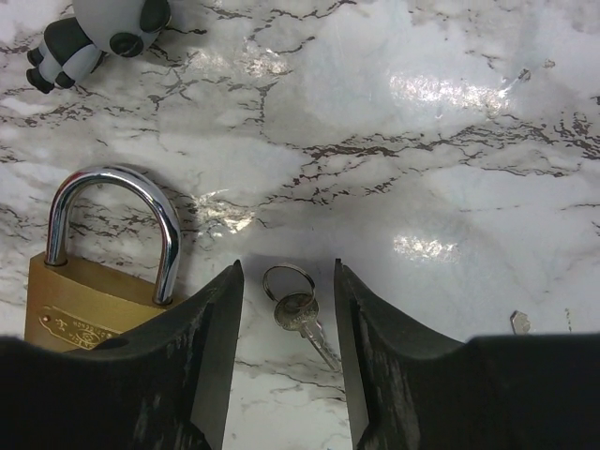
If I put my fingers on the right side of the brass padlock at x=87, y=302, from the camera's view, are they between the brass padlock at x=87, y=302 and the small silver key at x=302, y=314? yes
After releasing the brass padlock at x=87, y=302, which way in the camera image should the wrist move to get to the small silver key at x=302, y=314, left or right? right
